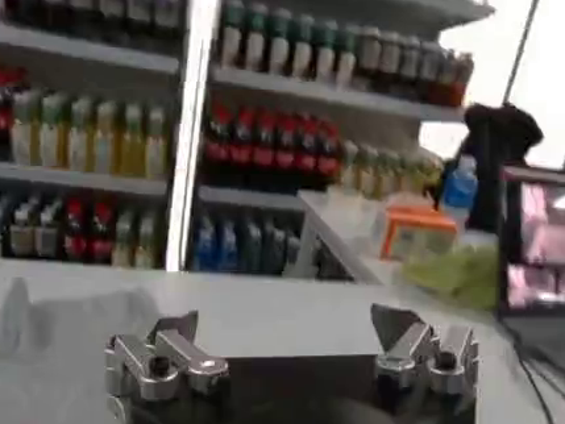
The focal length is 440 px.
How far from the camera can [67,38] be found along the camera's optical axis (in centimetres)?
117.6

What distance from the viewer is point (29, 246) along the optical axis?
1292 millimetres

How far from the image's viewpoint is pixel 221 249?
4.527ft

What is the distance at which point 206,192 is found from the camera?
50.42 inches

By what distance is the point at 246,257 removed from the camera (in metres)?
1.405

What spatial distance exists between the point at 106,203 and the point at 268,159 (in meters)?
0.555

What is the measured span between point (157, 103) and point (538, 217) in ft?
4.243

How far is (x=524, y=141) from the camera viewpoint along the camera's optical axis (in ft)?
4.072

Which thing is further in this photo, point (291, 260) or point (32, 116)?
point (291, 260)

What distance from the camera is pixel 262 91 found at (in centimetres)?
155.8

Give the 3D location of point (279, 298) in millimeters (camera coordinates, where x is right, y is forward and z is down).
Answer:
(-4, 630, 125)

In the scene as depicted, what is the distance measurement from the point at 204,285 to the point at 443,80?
44.29 inches

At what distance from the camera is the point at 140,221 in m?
1.416

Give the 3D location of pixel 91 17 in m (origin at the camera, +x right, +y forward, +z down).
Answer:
(-0.531, 1.213, -0.538)

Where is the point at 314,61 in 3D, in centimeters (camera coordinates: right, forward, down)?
(9.6, 134.7, -45.9)

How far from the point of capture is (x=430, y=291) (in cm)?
73.9

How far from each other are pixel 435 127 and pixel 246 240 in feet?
3.014

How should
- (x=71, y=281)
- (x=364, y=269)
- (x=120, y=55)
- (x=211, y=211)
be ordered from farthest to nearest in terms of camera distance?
(x=211, y=211)
(x=120, y=55)
(x=364, y=269)
(x=71, y=281)

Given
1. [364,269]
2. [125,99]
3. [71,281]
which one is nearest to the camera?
[71,281]

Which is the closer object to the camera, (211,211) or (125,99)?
(211,211)

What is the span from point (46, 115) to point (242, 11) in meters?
0.623

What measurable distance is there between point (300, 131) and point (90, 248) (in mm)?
747
